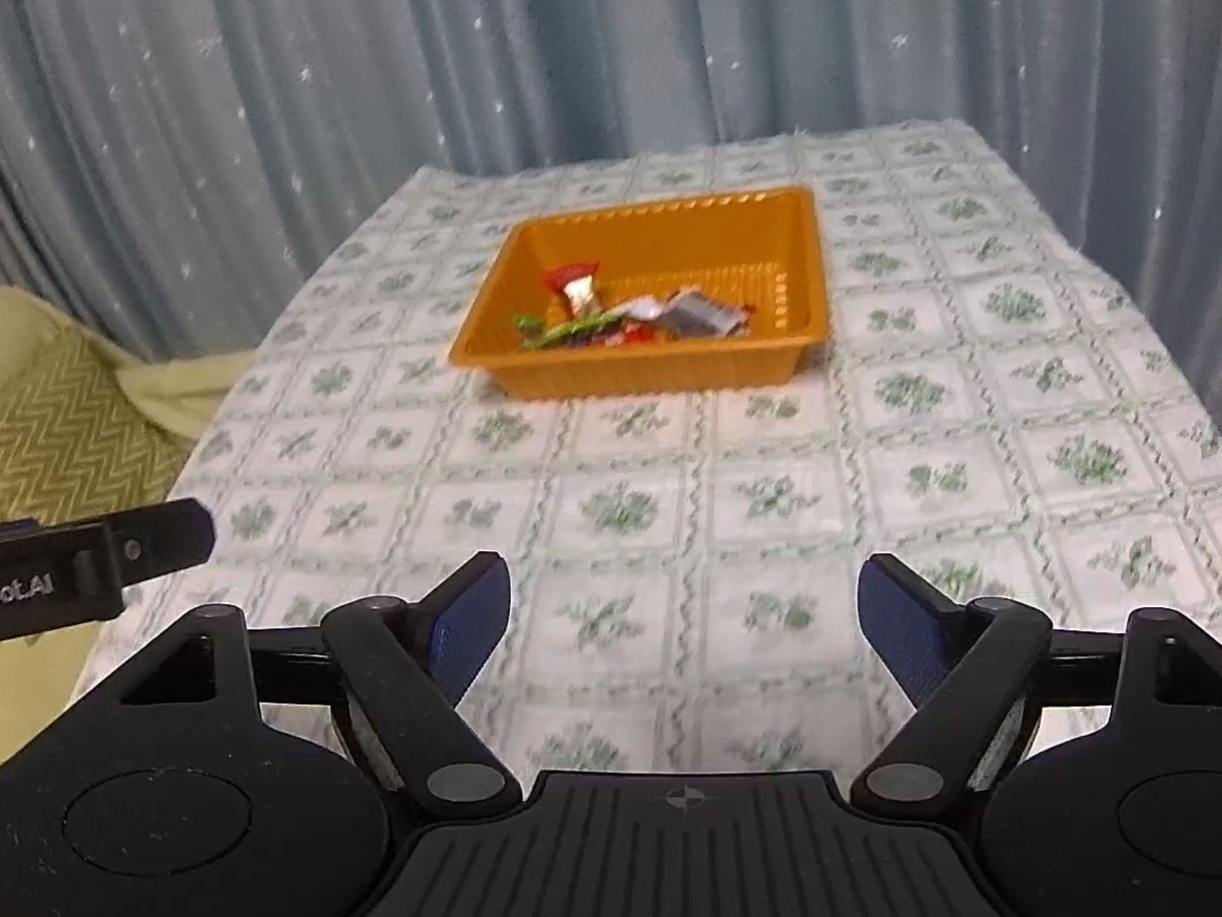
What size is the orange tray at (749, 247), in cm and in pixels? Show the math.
True span ~ 27.7 cm
Edges: (467, 315), (824, 282)
Span in the image = sqrt((824 - 467)**2 + (315 - 282)**2) = 359 px
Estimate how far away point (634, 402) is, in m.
0.562
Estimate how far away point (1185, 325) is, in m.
1.190
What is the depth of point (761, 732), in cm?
33.8
